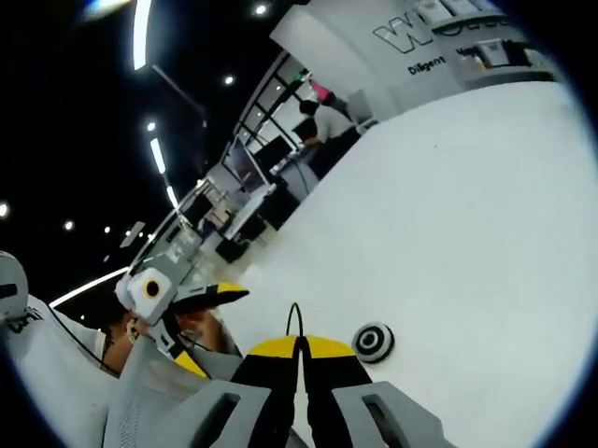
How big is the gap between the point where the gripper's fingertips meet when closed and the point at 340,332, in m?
0.12

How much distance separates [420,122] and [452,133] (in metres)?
0.26

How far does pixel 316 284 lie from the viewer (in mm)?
325

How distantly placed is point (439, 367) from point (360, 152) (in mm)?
778

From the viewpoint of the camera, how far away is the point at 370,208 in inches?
14.89

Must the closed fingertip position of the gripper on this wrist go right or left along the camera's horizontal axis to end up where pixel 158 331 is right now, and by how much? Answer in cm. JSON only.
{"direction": "left", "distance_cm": 20.6}

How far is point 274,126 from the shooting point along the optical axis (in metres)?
3.80

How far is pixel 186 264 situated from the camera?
4.53 metres

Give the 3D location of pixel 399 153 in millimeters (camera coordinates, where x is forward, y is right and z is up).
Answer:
(472, 275, 236)

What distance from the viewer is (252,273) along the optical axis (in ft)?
1.82

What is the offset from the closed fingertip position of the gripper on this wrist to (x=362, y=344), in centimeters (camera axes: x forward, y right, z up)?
(4.1, 5.5, -4.4)

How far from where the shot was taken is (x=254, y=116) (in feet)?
12.46

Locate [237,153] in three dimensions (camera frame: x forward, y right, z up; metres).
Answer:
(0.747, -0.268, 0.352)

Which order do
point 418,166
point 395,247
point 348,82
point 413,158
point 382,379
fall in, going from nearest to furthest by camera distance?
1. point 382,379
2. point 395,247
3. point 418,166
4. point 413,158
5. point 348,82

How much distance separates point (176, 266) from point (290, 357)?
5494 mm

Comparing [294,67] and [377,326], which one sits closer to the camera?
[377,326]

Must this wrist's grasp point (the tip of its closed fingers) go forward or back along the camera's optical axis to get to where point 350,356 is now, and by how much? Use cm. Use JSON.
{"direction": "back", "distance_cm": 5.0}

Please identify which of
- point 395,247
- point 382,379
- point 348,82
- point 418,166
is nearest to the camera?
point 382,379

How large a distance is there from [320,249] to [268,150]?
262.6cm

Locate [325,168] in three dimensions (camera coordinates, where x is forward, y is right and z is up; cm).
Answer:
(201.7, 25.8, 73.6)

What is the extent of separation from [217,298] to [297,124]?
403.1cm

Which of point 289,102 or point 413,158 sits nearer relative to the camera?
point 413,158

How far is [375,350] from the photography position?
15.4 cm

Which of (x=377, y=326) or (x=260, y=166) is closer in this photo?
(x=377, y=326)

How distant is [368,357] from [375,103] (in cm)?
230.6

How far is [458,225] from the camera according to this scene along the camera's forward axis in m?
0.20

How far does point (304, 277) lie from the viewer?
1.195 ft
